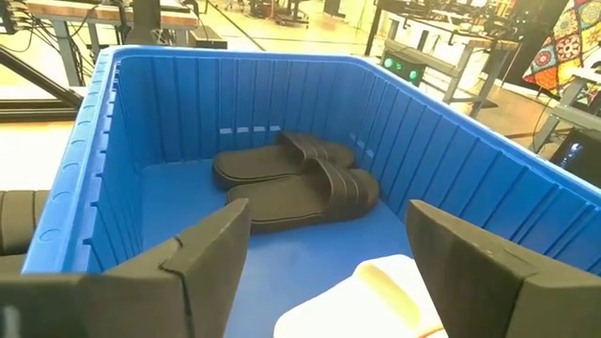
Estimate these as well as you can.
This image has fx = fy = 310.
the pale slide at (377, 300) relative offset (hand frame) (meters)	right: 0.076, down: 0.205, forward: 0.171
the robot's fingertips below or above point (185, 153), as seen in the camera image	below
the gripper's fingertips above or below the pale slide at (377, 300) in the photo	above
